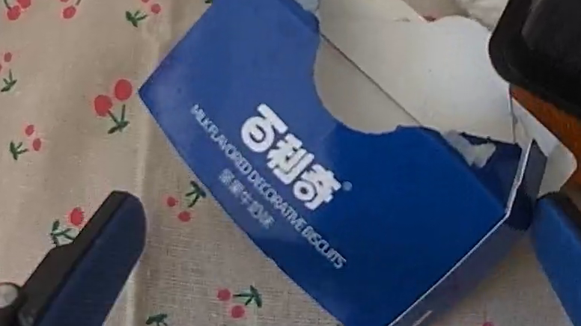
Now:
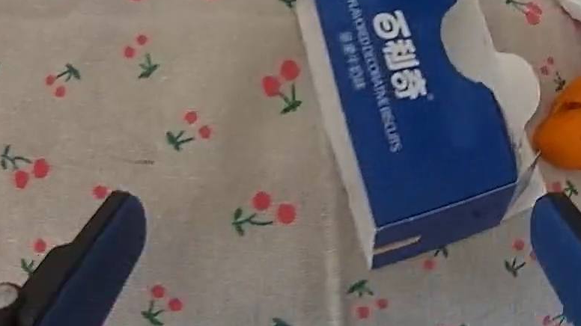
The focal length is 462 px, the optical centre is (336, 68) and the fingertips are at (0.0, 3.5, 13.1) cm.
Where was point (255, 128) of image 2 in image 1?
[81, 146]
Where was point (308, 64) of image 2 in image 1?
[139, 85]
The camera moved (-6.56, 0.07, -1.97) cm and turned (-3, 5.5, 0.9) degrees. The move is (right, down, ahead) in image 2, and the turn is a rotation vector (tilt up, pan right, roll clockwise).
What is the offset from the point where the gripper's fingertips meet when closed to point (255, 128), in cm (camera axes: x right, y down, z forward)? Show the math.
In image 1: (81, 146)
Lens distortion: too large to triangulate
Depth ≈ 13.8 cm
Right of the camera = (x - centre x) * depth / focal length = (255 - 336) * 13.8 / 462 = -2.4 cm
Down from the camera = (y - centre y) * depth / focal length = (128 - 68) * 13.8 / 462 = 1.8 cm
From the fingertips = (right, down, depth) - fingertips = (-2.4, 1.8, 13.8) - (0.0, 3.5, 13.1) = (-2.4, -1.7, 0.7) cm
Is that point where the fingertips would close? maybe
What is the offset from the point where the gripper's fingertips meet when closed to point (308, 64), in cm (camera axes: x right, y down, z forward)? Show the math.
In image 1: (139, 85)
Lens distortion: noticeable, but triangulation still works here
Corrected for the turn = (139, 85) rotated by (3, -5.5, -0.9) degrees = (84, 65)
Parallax in x = 84 - 308 = -224 px
Pixels from centre = 84 - 336 = -252 px
Depth = (focal length * move right - pixels from centre * move ahead) / parallax = (462 * (-6.56) - (-252) * (-1.97)) / (-224) = (-3030.72 - 496.44) / (-224) = -3527.16 / (-224) = 15.7 cm
Right of the camera = (x - centre x) * depth / focal length = (308 - 336) * 15.7 / 462 = -1.0 cm
Down from the camera = (y - centre y) * depth / focal length = (64 - 68) * 15.7 / 462 = -0.1 cm
From the fingertips = (right, down, depth) - fingertips = (-1.0, -0.1, 15.7) - (0.0, 3.5, 13.1) = (-1.0, -3.6, 2.6) cm
Is that point where the fingertips would close? no
